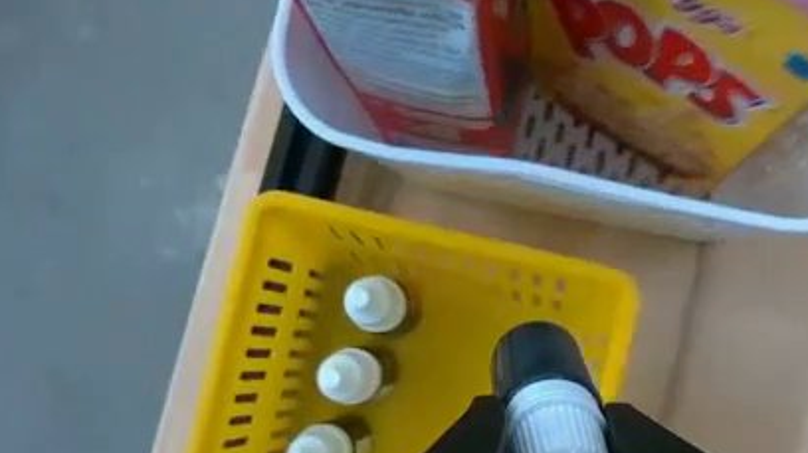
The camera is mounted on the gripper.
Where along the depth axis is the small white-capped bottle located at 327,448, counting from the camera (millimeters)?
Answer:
195mm
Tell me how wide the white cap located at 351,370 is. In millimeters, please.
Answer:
20mm
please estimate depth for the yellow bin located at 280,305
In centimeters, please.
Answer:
20cm
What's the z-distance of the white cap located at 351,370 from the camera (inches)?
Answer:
8in
